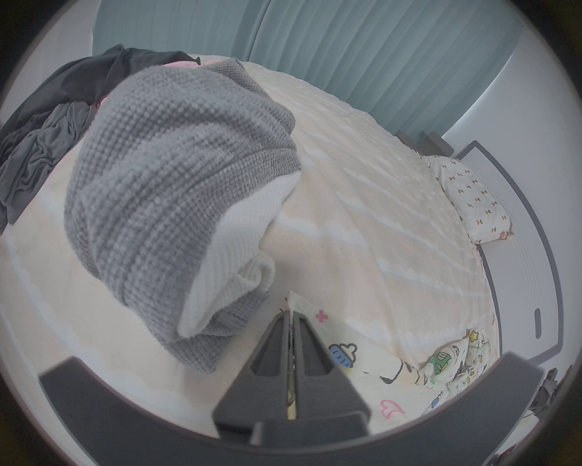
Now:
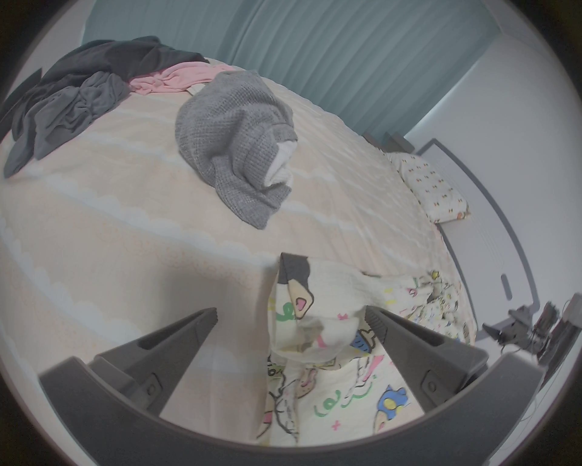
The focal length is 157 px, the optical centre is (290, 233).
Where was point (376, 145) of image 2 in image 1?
[412, 147]
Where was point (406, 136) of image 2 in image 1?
[444, 137]
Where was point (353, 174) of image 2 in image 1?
[390, 203]
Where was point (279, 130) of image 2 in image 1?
[238, 177]
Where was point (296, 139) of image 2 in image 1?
[297, 166]
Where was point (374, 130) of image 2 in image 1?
[409, 129]
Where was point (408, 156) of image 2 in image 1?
[448, 161]
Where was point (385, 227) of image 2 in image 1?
[426, 293]
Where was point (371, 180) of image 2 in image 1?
[412, 206]
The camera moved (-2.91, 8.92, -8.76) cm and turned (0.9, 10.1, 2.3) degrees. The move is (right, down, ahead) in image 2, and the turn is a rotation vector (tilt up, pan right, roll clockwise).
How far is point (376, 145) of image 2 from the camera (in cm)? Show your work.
Match in image 1: (412, 147)
Lens distortion: too large to triangulate
Depth by eye ≈ 123.2 cm
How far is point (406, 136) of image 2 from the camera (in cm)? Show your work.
Match in image 1: (444, 137)
Lens distortion: too large to triangulate
Depth by eye ≈ 121.8 cm
